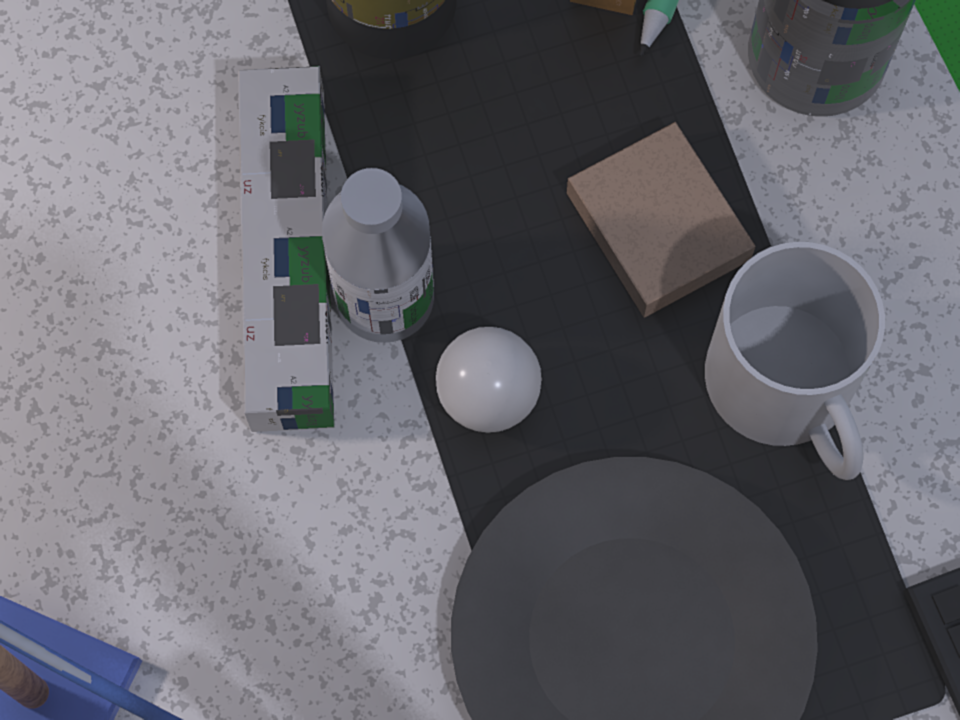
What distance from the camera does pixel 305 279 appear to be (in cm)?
116.4

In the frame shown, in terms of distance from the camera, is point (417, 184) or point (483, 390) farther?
point (417, 184)

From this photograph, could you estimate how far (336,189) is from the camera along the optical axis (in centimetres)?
122.2

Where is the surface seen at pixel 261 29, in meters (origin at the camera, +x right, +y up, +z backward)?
(-0.127, 0.193, -1.253)

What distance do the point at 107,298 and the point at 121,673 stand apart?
21.4 centimetres

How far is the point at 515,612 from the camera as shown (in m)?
1.14

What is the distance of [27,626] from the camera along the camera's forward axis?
1.13m

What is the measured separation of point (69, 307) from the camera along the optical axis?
47.30 inches

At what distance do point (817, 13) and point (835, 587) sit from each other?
0.998ft

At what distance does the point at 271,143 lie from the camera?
118.8 centimetres

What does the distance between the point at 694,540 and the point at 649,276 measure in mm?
147

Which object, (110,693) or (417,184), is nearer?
(110,693)

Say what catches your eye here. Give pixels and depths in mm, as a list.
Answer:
- box (660,219): 1190 mm
- plate (633,603): 1144 mm

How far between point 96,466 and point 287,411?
11.6 centimetres

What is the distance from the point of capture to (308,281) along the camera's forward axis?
3.818 ft

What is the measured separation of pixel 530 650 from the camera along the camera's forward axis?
3.730 ft

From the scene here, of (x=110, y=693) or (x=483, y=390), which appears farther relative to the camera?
(x=483, y=390)

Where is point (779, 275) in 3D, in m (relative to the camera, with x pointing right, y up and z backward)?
(0.160, 0.045, -1.146)
